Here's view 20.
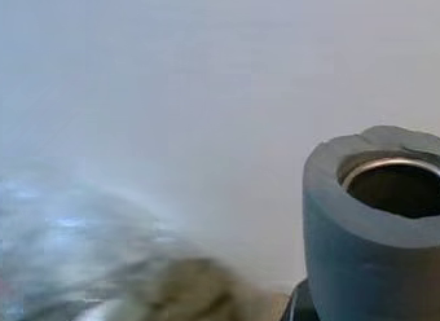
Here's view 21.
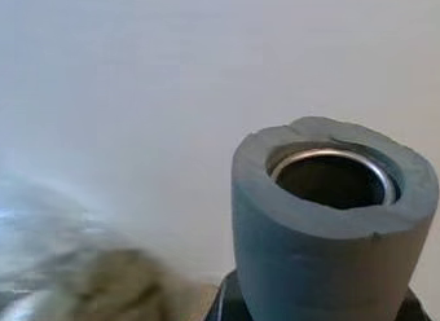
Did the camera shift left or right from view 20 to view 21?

right

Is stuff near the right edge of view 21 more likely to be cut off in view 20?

yes

